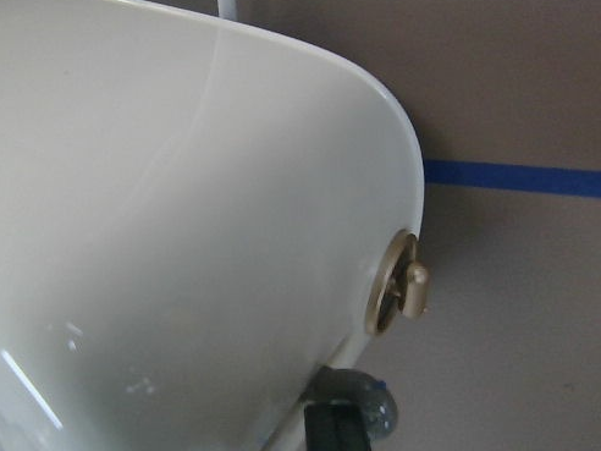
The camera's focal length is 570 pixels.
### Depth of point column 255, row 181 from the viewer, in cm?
Roughly 14.4 cm

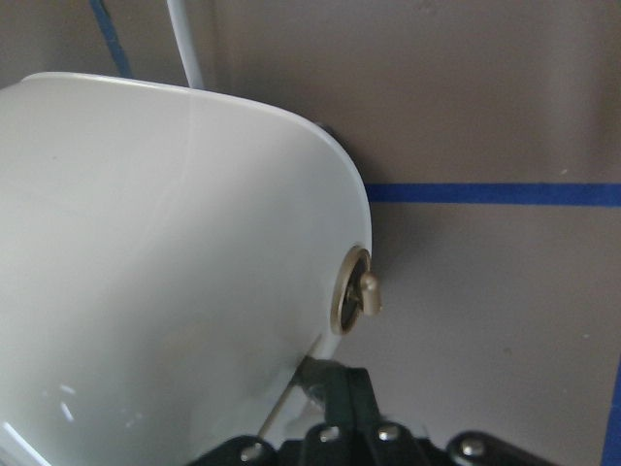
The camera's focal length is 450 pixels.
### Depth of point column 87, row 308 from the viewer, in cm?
Roughly 11.4 cm

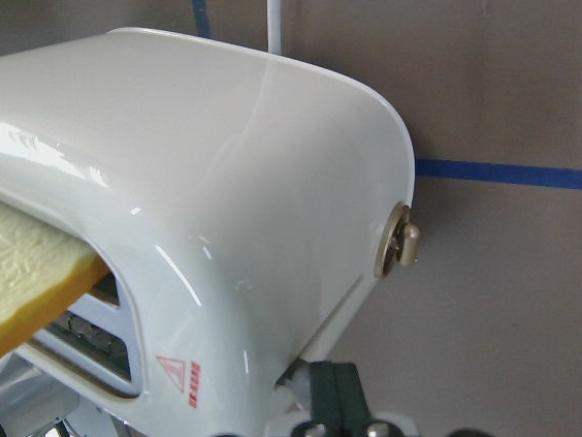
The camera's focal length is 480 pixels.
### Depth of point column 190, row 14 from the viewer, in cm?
Roughly 29.1 cm

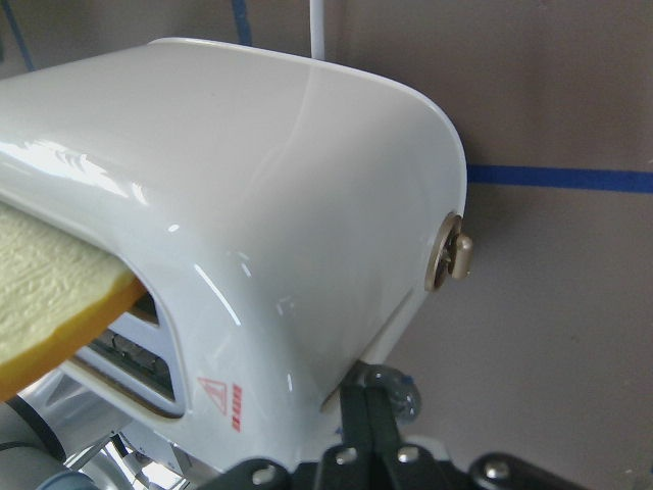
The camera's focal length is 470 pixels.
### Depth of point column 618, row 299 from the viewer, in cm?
Roughly 23.8 cm

